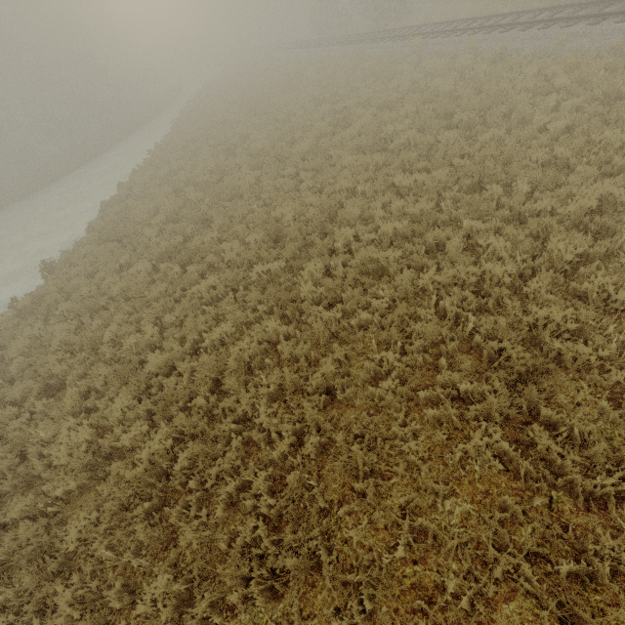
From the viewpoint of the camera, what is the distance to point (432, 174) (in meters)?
8.88

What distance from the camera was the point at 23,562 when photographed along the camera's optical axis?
15.7ft

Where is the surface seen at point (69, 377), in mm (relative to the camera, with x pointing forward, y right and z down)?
(8000, -6213, 1663)

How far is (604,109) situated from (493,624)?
37.2ft

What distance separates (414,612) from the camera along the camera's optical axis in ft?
11.5

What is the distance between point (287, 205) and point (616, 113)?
28.3ft

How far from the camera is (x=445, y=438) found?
4.57 meters

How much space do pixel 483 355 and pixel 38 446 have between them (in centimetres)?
937

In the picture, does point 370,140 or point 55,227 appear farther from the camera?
point 55,227

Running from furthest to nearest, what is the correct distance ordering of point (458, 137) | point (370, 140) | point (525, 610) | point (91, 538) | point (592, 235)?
1. point (370, 140)
2. point (458, 137)
3. point (592, 235)
4. point (91, 538)
5. point (525, 610)

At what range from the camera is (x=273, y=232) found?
973cm

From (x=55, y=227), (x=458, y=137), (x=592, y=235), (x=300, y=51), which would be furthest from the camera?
(x=300, y=51)

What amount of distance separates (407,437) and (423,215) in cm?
564

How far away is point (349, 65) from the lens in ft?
68.7

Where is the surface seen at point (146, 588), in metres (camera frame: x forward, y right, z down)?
(3.95, -2.09, 3.48)

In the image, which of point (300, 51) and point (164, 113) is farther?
point (164, 113)

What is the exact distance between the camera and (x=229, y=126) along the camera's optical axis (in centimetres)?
2128

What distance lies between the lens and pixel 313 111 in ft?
55.6

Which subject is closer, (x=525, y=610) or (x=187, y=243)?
(x=525, y=610)

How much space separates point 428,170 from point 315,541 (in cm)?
968

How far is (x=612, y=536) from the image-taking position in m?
3.40
